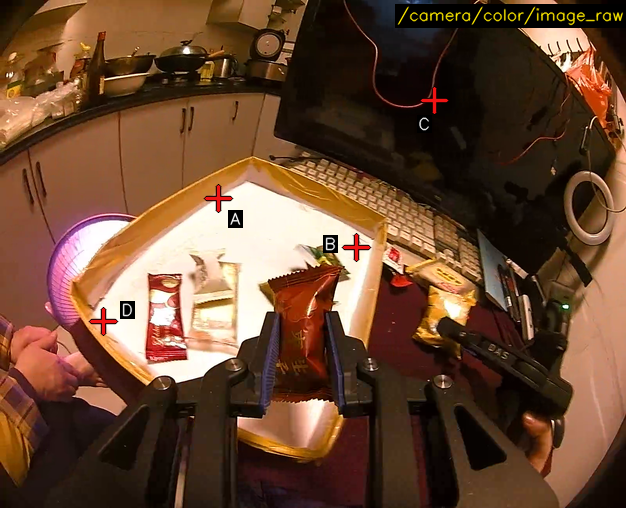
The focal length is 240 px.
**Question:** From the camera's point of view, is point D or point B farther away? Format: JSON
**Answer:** {"value": "point B"}

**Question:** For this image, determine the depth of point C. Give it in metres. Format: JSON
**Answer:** {"value_m": 0.304}

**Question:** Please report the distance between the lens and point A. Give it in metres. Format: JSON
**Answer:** {"value_m": 0.316}

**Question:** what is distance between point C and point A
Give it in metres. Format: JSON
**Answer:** {"value_m": 0.391}

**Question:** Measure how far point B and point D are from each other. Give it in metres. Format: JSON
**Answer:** {"value_m": 0.314}

